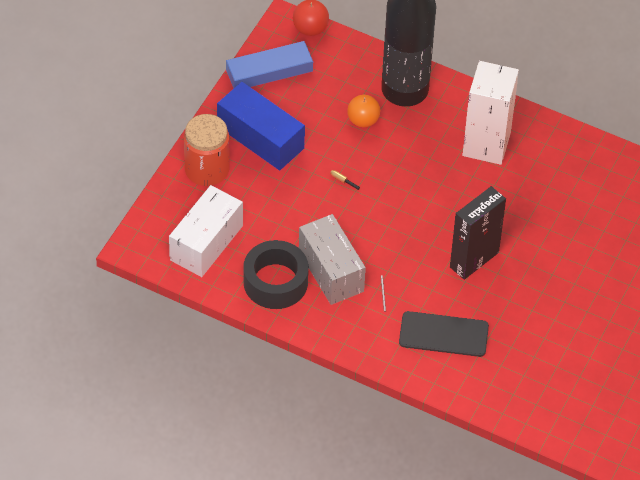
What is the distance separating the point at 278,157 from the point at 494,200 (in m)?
0.431

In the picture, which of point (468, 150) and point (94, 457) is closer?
point (468, 150)

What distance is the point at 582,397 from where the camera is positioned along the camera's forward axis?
4550 mm

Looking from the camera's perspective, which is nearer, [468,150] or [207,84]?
[468,150]

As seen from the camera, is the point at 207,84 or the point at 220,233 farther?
the point at 207,84

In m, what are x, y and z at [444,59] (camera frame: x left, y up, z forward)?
(-0.287, 0.415, 6.156)

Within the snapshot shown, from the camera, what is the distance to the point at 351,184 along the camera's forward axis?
478.9 cm

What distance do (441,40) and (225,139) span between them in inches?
61.65

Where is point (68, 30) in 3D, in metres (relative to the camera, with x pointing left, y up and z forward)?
(0.581, 0.484, 6.180)

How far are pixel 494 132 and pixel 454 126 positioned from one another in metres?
0.136

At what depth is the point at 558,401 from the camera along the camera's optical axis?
4545mm

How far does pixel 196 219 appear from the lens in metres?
4.656

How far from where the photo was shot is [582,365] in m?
4.588

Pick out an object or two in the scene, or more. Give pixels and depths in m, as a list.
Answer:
- jar [206,150]: 4.703 m

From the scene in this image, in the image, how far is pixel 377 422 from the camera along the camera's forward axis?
558.7 cm

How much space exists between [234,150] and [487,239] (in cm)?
51.2

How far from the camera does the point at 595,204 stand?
4.786 meters

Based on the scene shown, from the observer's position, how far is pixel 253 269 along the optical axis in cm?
463.0
